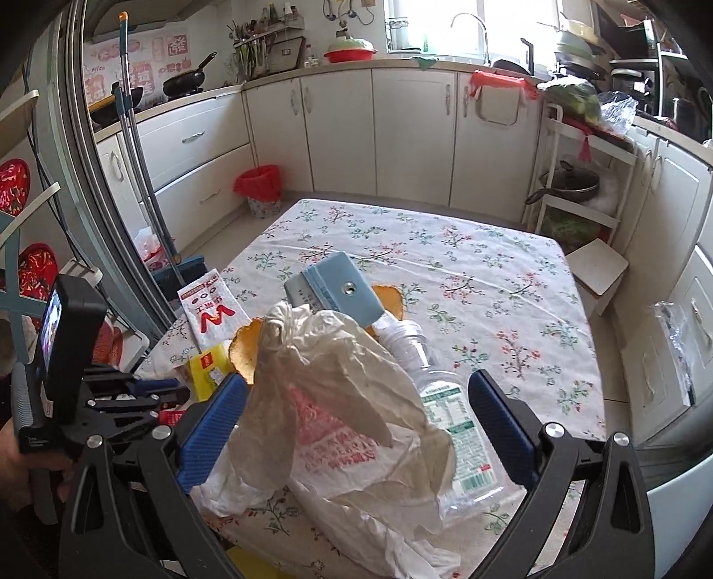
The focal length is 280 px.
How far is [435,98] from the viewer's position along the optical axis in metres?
0.881

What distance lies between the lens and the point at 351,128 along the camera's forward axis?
111.8 cm

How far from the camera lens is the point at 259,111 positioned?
1.172m

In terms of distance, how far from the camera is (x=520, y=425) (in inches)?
2.76

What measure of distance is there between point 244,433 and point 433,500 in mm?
123

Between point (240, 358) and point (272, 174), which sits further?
point (272, 174)

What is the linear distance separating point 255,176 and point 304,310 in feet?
4.878

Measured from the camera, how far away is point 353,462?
142 mm

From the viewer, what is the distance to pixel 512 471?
0.066 metres

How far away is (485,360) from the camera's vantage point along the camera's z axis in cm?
23.9

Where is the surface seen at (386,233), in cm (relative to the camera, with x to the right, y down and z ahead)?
(4.6, -9.9, 40.9)

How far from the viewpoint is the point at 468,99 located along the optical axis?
0.826 metres

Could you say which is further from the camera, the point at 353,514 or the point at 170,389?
the point at 170,389

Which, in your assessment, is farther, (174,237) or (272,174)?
(272,174)

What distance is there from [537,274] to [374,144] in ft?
3.558

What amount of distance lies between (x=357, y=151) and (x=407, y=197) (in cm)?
33.8

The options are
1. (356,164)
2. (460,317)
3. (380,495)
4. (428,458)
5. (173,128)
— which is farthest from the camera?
(356,164)

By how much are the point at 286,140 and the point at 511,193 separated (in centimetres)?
116.5

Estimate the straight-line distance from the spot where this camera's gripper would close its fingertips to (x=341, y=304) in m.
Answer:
0.038

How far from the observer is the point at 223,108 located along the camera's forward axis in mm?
1037

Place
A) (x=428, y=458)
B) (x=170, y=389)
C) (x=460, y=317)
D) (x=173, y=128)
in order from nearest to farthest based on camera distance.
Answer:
(x=428, y=458), (x=170, y=389), (x=460, y=317), (x=173, y=128)

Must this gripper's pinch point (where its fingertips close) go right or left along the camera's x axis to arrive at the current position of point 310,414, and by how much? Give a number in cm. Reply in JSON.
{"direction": "left", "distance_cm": 2.4}

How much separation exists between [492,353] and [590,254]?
74.9cm

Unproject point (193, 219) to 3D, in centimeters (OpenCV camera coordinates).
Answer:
(-79.9, -38.9, 113.4)

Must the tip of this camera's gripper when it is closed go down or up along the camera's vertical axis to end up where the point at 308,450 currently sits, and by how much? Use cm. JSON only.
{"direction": "down", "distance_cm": 4.8}

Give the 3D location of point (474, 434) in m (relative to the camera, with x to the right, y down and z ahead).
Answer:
(0.070, 0.080, 0.138)

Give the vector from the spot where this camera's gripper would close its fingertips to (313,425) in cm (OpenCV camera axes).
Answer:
(-2.3, 2.7, -0.2)
